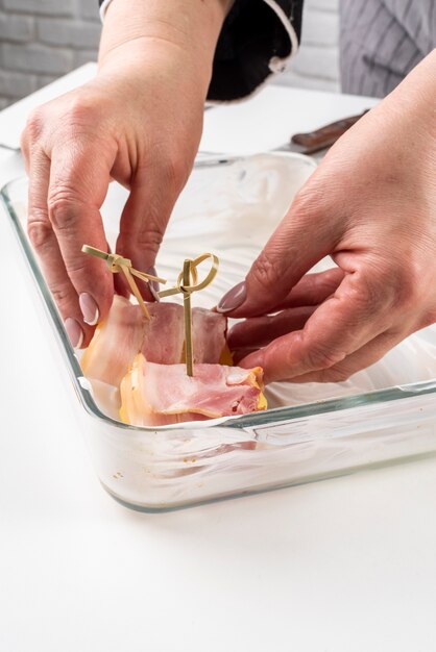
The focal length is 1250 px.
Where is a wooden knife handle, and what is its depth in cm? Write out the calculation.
Location: (324, 134)
Edge pixels: (295, 144), (367, 111)
Span in pixels = √((367 - 295)² + (144 - 111)²) = 79 px
Physical span ≈ 5.0 cm
Depth = focal length × physical span / span in pixels = 1250 × 5.0 / 79 = 79.1 cm
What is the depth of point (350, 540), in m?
0.501
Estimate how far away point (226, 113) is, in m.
0.884
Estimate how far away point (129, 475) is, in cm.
48.9
